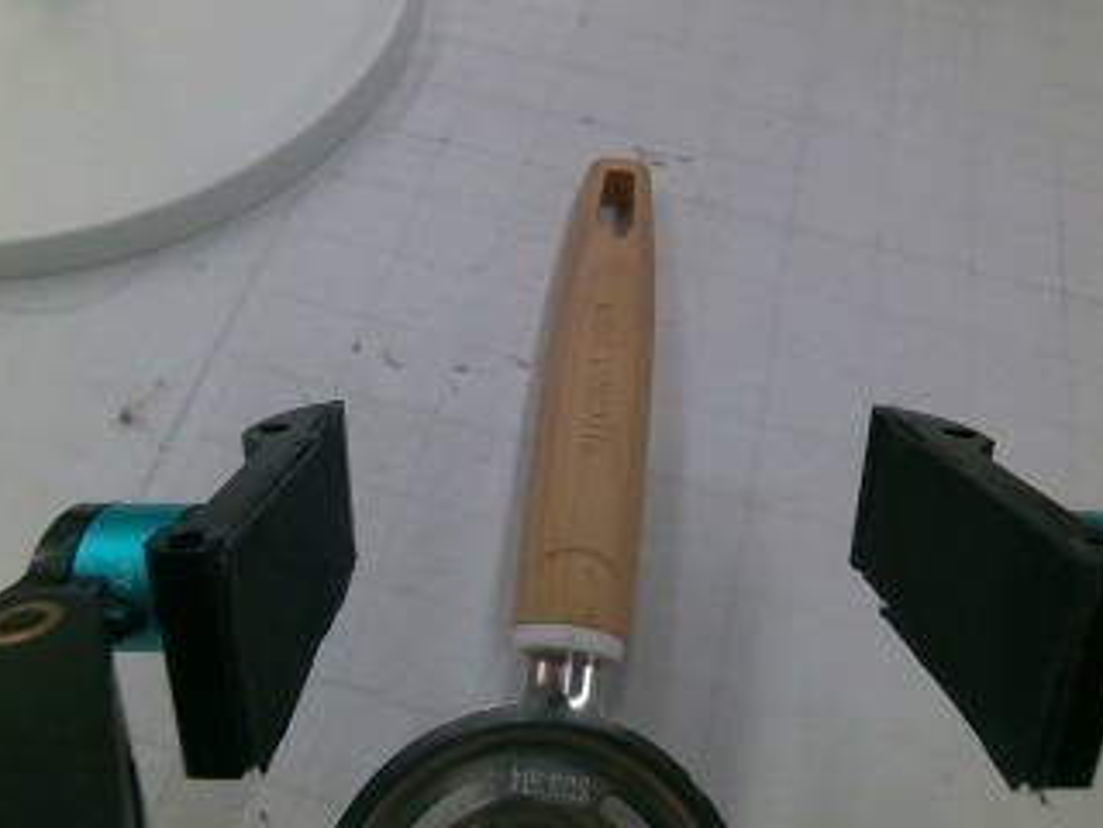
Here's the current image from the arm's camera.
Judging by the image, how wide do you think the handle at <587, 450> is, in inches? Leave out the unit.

0.9

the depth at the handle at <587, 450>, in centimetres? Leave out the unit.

14.6

